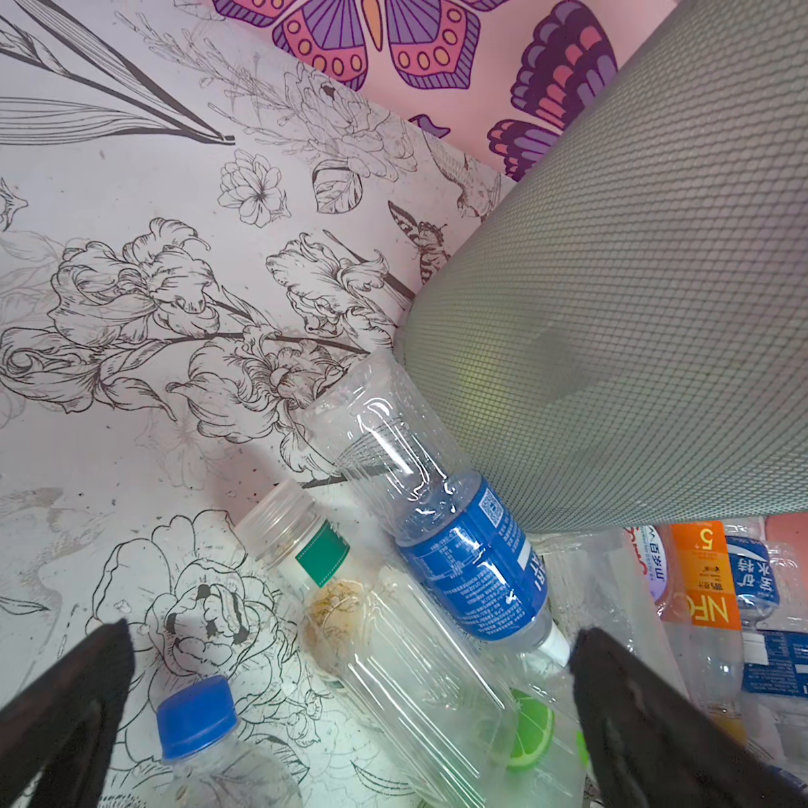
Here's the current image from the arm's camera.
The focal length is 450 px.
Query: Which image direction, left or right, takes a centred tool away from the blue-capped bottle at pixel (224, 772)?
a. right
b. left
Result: a.
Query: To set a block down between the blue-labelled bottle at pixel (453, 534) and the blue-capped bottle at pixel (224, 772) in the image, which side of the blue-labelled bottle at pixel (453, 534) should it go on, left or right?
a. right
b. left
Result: b.
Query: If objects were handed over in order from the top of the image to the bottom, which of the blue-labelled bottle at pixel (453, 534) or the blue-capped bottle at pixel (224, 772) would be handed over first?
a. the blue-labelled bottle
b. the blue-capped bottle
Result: a.
